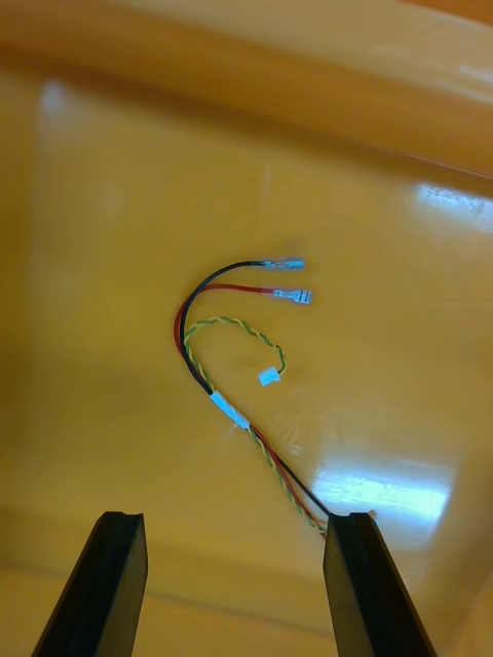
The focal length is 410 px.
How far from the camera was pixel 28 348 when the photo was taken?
7.51 inches

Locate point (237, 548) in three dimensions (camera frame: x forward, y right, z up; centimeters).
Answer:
(22.9, 0.0, -12.5)

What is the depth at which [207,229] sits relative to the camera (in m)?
0.17

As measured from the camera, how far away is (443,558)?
22.7cm

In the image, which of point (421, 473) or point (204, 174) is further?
point (421, 473)

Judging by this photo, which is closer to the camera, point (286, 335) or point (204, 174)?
point (204, 174)

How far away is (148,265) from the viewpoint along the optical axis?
0.17 metres

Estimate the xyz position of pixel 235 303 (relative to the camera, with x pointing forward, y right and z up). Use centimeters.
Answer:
(17.9, -0.1, 1.1)

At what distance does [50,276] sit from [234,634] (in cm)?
23.2

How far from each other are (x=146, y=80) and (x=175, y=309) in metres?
0.09

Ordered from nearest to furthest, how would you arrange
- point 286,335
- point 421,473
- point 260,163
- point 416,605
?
point 260,163, point 286,335, point 421,473, point 416,605

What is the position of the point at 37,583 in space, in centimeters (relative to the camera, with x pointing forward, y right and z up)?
(24.3, -12.1, -15.5)

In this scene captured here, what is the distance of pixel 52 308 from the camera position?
0.602 feet

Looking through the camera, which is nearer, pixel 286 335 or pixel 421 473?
pixel 286 335

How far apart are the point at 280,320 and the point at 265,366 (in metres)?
0.02

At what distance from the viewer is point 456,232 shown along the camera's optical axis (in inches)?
6.52

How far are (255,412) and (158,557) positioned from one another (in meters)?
0.11

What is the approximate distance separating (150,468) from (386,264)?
0.504ft

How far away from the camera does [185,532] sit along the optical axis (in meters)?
0.23

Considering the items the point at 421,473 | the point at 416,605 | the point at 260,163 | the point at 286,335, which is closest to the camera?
the point at 260,163

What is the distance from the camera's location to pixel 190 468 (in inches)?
8.29

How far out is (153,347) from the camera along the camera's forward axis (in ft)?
0.62

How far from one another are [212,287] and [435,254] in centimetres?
9.6
